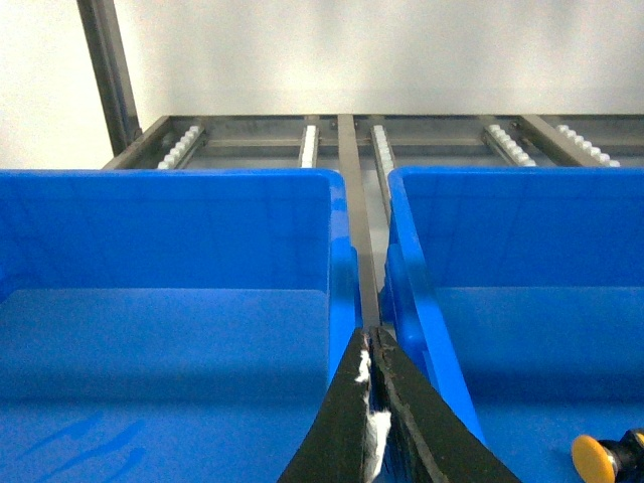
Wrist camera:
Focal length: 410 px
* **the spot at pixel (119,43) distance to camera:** 0.82 m
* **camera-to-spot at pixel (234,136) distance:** 1.04 m
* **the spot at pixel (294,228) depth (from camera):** 0.44 m
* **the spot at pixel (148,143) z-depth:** 0.90 m
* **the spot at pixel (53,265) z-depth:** 0.48 m
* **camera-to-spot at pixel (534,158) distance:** 0.93 m
